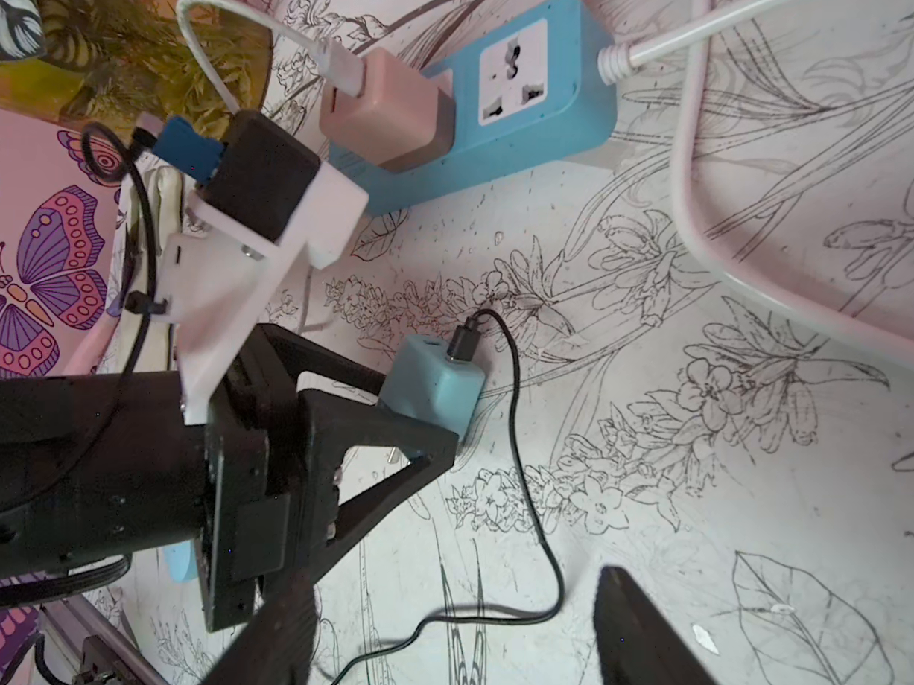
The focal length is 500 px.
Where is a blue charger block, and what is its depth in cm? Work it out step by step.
Location: (436, 387)
Endpoints: (392, 365), (476, 399)
Span in pixels = sqrt((476 - 392)^2 + (399 - 365)^2) = 91 px
Actual span: about 4.3 cm
Depth = focal length * actual span / span in pixels = 500 * 4.3 / 91 = 23.6 cm
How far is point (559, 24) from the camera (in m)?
0.197
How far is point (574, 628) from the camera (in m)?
0.192
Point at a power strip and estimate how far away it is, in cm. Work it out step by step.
Location: (522, 100)
Endpoints: (446, 58), (511, 173)
Span in pixels = sqrt((511 - 446)^2 + (173 - 58)^2) = 132 px
Actual span: about 5.9 cm
Depth = focal length * actual span / span in pixels = 500 * 5.9 / 132 = 22.3 cm
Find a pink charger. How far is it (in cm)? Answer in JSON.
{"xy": [381, 108], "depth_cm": 19.6}
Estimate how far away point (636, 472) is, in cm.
18.5
